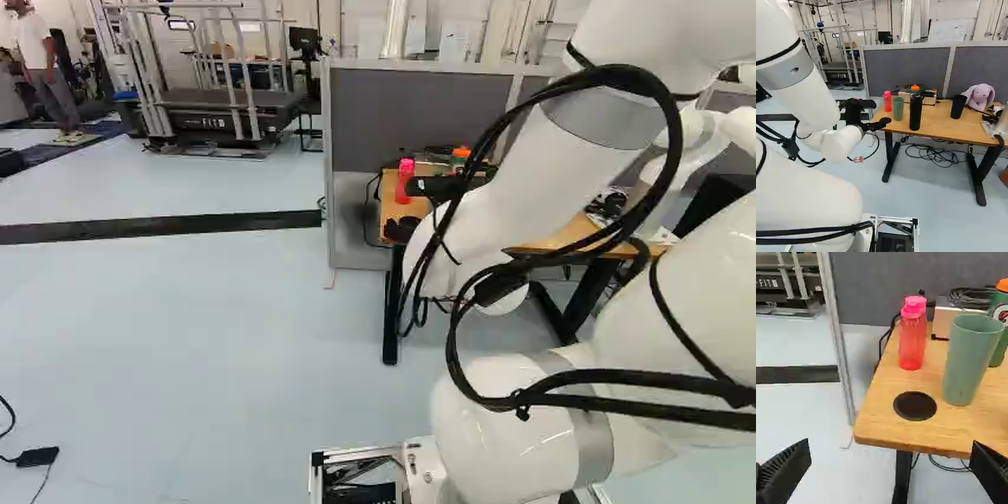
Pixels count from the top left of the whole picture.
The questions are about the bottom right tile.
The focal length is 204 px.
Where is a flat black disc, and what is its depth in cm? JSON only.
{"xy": [916, 407], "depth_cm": 43.3}
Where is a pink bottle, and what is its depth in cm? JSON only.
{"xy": [912, 332], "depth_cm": 47.8}
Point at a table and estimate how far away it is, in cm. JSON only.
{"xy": [881, 412], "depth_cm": 42.6}
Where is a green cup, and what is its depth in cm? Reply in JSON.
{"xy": [971, 359], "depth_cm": 36.0}
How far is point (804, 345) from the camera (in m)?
2.139
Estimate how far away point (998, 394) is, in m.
0.471
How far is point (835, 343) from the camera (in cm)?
96.9
